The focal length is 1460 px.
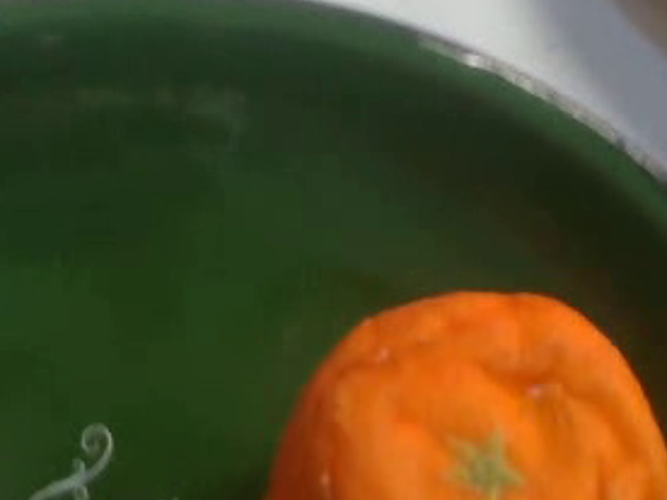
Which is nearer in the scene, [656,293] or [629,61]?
[656,293]

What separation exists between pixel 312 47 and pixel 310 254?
37mm

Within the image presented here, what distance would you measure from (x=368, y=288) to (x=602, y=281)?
1.57 inches

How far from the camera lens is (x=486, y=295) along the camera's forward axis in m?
0.198

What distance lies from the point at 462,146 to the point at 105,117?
0.209ft

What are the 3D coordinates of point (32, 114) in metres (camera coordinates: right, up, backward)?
(-0.053, 0.024, -0.259)

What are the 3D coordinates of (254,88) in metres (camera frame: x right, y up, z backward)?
(-0.014, 0.029, -0.263)

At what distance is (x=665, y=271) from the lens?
0.245 meters

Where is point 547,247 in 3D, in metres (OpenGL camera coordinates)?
(0.037, 0.000, -0.256)

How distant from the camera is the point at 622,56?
301 mm

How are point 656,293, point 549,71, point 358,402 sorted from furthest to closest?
point 549,71, point 656,293, point 358,402

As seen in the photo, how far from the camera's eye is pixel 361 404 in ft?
0.597

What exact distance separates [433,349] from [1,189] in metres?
0.102

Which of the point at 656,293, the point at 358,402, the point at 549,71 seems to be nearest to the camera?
the point at 358,402

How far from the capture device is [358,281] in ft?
0.853

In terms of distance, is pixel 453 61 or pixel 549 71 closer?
pixel 453 61

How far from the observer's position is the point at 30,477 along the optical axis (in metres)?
0.237

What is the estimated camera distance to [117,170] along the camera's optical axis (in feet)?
0.859

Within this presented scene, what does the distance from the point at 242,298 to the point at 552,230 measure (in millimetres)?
55

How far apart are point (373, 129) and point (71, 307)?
2.45 inches

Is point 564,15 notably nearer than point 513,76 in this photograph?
No

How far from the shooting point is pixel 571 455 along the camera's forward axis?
0.180 metres

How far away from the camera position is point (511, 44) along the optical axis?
0.300 metres
